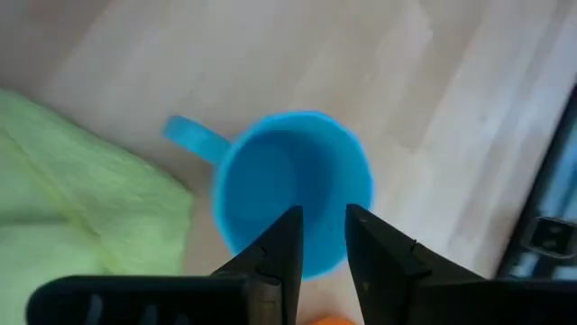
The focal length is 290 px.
please estimate depth for the spot at pixel (180, 101)
Reply in plain English.
The distance from the camera to the spot at pixel (180, 101) comes out to 20.8 cm.
The spot at pixel (520, 116) — depth? Reply in plain English.
The depth of the spot at pixel (520, 116) is 35.3 cm.
From where this photo was taken, how far away is the spot at pixel (507, 101)? Reply in plain English.
The camera is separated from the spot at pixel (507, 101) by 34.2 cm.
Is the spot at pixel (516, 115) at a shallower depth than the spot at pixel (52, 85)?
no
